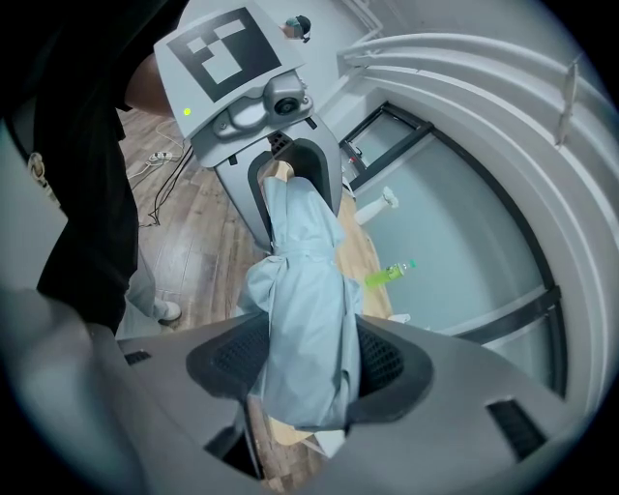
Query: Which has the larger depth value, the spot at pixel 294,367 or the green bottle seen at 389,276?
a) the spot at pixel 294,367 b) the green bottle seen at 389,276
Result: b)
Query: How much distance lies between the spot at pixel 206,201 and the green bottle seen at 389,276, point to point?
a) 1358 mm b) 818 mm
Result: a)
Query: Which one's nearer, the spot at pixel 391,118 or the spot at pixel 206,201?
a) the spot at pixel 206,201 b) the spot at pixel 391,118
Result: a)
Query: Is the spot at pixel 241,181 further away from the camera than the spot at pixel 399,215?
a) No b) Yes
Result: a)
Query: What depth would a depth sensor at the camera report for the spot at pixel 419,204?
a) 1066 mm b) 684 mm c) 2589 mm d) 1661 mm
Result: a)
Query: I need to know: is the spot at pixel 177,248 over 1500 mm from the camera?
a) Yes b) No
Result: b)
